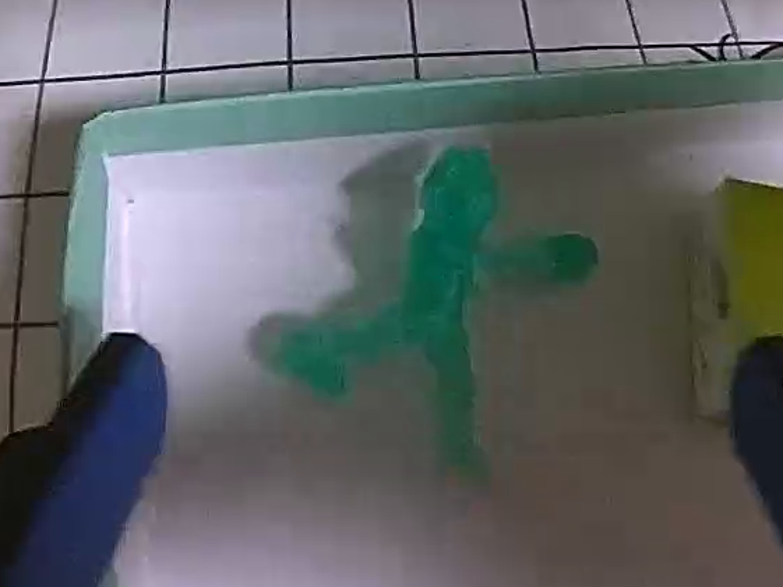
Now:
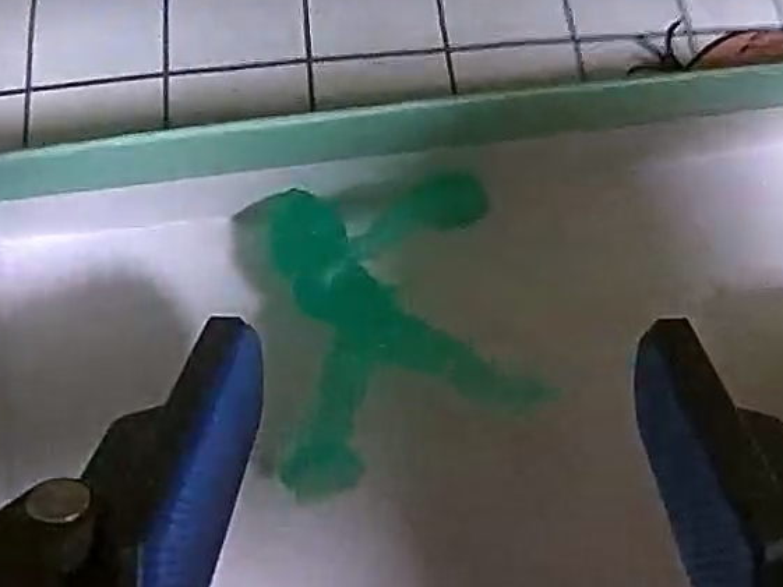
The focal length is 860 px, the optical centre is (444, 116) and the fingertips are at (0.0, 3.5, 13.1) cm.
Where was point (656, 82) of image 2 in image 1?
[712, 67]
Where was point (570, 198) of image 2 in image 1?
[639, 172]
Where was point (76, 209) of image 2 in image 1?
[215, 163]
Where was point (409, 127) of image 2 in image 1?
[504, 96]
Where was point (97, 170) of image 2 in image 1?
[238, 124]
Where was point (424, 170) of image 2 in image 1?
[514, 140]
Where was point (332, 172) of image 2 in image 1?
[438, 137]
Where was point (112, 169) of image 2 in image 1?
[251, 124]
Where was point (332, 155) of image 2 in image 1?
[439, 121]
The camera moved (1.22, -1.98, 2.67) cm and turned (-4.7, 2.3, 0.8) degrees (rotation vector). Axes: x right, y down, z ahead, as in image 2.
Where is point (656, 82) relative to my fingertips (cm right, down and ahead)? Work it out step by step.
In image 1: (712, 67)
Lens distortion: small
Without the rotation = (712, 67) rotated by (4.7, -2.3, -0.8) degrees = (675, -7)
Parallax in y = -7 - 82 = -89 px
Pixels from centre = -7 - 116 = -123 px
Depth = (focal length · move down - pixels from centre · move ahead) / parallax = (860 · (-1.98) - (-123) · 2.67) / (-89) = (-1702.8 - (-328.41)) / (-89) = -1374.39 / (-89) = 15.4 cm
Right of the camera = (x - centre x) · depth / focal length = (656 - 444) · 15.4 / 860 = 3.8 cm
Down from the camera = (y - centre y) · depth / focal length = (82 - 116) · 15.4 / 860 = -0.6 cm
From the fingertips = (right, down, depth) - fingertips = (3.8, -0.6, 15.4) - (0.0, 3.5, 13.1) = (3.8, -4.1, 2.3) cm
Would closing now pinch that exact spot? no
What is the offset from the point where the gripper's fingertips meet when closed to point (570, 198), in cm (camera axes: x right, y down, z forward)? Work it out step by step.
In image 1: (639, 172)
Lens distortion: small
Without the rotation = (639, 172) rotated by (4.7, -2.3, -0.8) degrees = (603, 99)
Parallax in y = 99 - 198 = -99 px
Pixels from centre = 99 - 116 = -17 px
Depth = (focal length · move down - pixels from centre · move ahead) / parallax = (860 · (-1.98) - (-17) · 2.67) / (-99) = (-1702.8 - (-45.39)) / (-99) = -1657.41 / (-99) = 16.7 cm
Right of the camera = (x - centre x) · depth / focal length = (570 - 444) · 16.7 / 860 = 2.4 cm
Down from the camera = (y - centre y) · depth / focal length = (198 - 116) · 16.7 / 860 = 1.6 cm
From the fingertips = (right, down, depth) - fingertips = (2.4, 1.6, 16.7) - (0.0, 3.5, 13.1) = (2.4, -1.9, 3.6) cm
Would closing now pinch that exact spot? no
